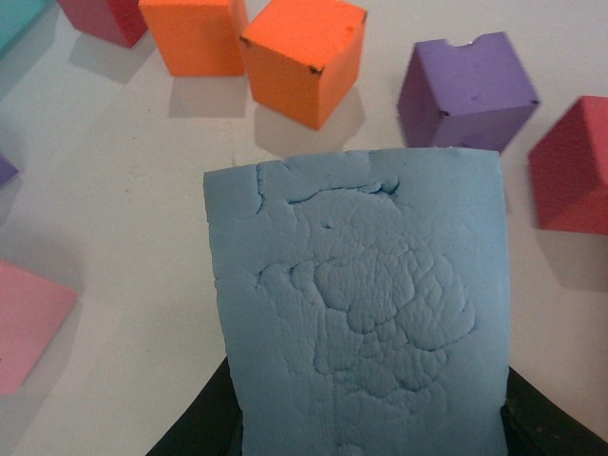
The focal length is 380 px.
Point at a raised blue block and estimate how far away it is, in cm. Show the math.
Pixel: (361, 314)
Edges: (217, 302), (509, 302)
Apparent size = 509 - 217 = 292 px
True size ≈ 5.4 cm
Depth = focal length × true size / apparent size = 380 × 5.4 / 292 = 7.0 cm
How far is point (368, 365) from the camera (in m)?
0.067
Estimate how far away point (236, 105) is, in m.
0.299
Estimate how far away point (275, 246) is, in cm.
7.0
